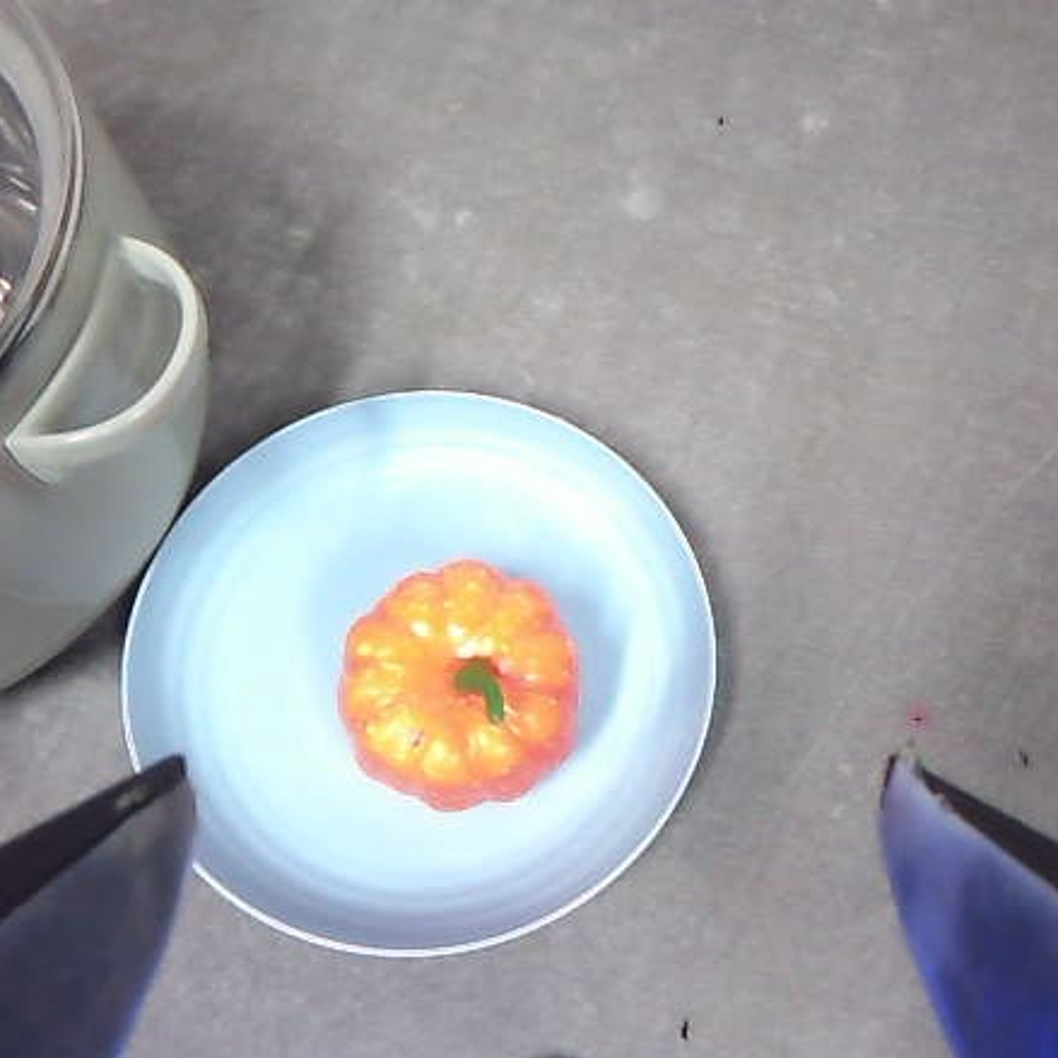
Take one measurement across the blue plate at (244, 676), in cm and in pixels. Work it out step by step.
Real size ≈ 19.8 cm
Opposite edges: (282, 429), (563, 912)
Size in pixels = √((563 − 282)² + (912 − 429)²) = 559 px
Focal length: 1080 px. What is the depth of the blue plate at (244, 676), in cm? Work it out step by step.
Depth = focal length × real size / size in pixels = 1080 × 19.8 / 559 = 38.3 cm
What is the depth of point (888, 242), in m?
0.46
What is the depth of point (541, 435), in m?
0.40
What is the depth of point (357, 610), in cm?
39.8
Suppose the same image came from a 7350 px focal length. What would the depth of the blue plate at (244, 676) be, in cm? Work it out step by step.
Depth = focal length × real size / size in pixels = 7350 × 19.8 / 559 = 260.3 cm
